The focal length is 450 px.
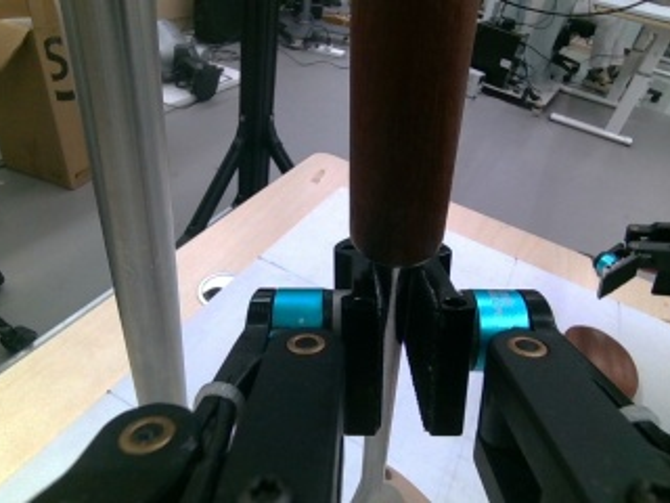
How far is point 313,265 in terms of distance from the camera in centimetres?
50.3

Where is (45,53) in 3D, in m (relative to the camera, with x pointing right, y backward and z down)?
(-0.827, -1.294, -0.565)

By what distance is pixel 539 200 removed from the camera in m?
2.040

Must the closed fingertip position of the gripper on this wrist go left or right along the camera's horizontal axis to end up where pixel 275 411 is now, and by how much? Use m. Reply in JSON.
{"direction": "left", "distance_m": 0.020}

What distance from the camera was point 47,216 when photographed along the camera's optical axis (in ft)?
4.755

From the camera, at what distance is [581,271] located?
23.25 inches

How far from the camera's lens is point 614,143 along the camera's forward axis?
273.7cm

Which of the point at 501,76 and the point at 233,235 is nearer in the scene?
the point at 233,235

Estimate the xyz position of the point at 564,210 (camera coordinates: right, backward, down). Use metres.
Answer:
(1.024, -1.998, -0.182)

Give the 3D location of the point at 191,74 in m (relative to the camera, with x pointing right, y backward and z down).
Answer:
(-0.698, -2.213, -0.864)

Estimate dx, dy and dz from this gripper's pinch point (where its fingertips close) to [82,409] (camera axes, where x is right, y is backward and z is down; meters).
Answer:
(-0.205, -0.236, 0.115)

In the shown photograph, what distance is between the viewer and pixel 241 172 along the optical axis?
1.514 m

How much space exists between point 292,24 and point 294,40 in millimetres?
201

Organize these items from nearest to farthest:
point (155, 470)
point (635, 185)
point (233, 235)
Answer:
point (155, 470)
point (233, 235)
point (635, 185)

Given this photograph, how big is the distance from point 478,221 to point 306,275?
29.9 centimetres

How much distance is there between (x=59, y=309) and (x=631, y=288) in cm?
126.2

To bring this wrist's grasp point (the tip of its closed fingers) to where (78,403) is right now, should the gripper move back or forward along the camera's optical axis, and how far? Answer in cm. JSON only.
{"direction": "forward", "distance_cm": 24.0}

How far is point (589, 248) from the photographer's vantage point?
1791 millimetres

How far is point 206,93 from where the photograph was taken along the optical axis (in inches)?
89.74

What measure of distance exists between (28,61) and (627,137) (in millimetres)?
3103

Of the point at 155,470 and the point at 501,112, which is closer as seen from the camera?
the point at 155,470

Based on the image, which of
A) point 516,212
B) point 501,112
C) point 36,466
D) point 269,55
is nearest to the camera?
point 36,466

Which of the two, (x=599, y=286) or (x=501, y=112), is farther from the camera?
(x=501, y=112)

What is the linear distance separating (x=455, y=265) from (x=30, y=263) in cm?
125.6

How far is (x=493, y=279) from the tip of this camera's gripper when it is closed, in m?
0.453

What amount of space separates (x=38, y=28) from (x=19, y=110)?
30.0 cm

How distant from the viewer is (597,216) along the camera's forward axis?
200.0cm
